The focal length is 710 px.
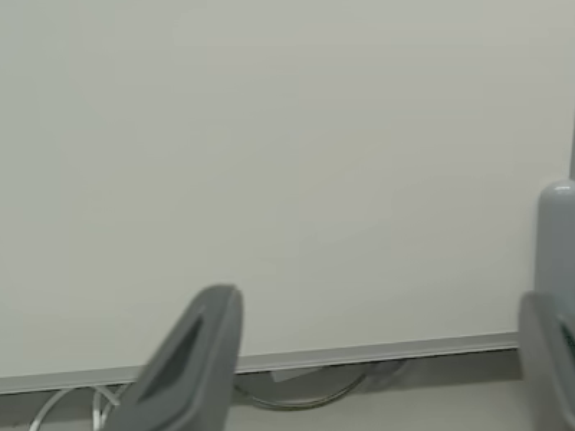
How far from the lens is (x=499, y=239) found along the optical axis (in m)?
0.611

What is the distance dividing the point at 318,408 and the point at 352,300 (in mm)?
147

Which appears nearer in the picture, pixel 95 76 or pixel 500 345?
pixel 95 76

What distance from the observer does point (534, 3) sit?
516 millimetres

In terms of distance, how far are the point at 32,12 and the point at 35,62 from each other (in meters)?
0.036

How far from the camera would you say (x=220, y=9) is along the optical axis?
0.532m

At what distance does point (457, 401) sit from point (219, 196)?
32.5cm

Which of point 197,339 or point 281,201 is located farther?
point 281,201

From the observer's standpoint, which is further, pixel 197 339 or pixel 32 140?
pixel 32 140

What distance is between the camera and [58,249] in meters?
0.632

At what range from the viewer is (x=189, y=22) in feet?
1.764

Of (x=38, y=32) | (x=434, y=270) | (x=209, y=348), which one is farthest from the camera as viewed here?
(x=434, y=270)

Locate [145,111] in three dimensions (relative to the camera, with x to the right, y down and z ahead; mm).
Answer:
(-108, -79, 571)

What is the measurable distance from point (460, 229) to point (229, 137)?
21.2 cm

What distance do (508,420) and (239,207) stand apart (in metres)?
0.338

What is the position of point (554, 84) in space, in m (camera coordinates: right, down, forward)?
(0.210, -0.105, 0.543)

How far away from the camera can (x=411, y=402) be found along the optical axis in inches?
27.90

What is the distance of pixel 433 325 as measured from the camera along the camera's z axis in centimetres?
65.6

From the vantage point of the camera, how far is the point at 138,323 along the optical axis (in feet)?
2.185

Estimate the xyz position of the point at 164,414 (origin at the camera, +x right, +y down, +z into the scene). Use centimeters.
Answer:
(-1.4, 2.3, 8.3)

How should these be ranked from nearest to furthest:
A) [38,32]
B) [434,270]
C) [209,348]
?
[209,348] → [38,32] → [434,270]

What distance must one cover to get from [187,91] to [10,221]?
0.634 ft

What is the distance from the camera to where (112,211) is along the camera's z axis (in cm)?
61.2
